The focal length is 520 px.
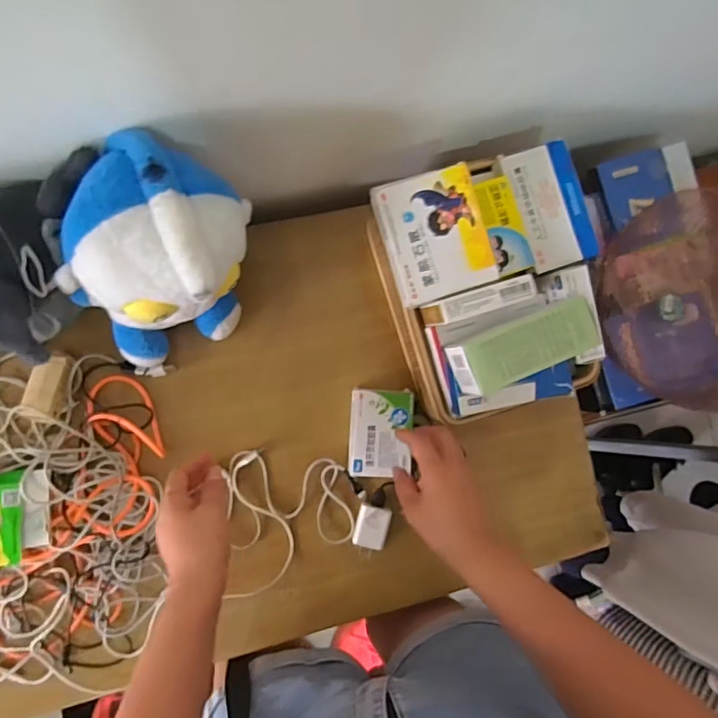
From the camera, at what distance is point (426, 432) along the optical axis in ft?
1.717

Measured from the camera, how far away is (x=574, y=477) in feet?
2.162

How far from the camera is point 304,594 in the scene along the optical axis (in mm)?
628

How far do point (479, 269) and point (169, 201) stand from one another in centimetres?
28.6

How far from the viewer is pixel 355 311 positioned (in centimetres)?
64.7

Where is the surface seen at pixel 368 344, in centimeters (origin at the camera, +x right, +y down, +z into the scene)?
(1.2, -1.8, 64.9)

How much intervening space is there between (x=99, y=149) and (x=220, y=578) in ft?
1.197

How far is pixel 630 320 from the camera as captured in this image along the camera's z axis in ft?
2.087

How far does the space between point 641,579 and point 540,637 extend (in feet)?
1.191

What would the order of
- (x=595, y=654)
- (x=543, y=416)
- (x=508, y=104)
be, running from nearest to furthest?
(x=595, y=654), (x=508, y=104), (x=543, y=416)

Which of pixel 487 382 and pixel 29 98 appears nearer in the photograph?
pixel 487 382

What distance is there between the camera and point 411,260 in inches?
20.08

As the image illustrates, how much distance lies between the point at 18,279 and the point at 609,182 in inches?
25.34

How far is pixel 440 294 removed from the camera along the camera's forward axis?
51.2 cm

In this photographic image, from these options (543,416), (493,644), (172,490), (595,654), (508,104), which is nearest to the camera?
(595,654)

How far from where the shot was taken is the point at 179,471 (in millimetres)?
495

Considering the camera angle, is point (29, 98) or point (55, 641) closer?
point (55, 641)

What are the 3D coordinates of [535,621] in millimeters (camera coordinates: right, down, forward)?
(136, 202, 403)

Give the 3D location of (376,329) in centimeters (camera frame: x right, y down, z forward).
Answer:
(2.2, -3.7, 64.9)

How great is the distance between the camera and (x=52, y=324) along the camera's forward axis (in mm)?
554

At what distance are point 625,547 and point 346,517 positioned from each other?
41.7 cm

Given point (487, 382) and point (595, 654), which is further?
point (487, 382)

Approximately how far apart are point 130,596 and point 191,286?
38.6 cm
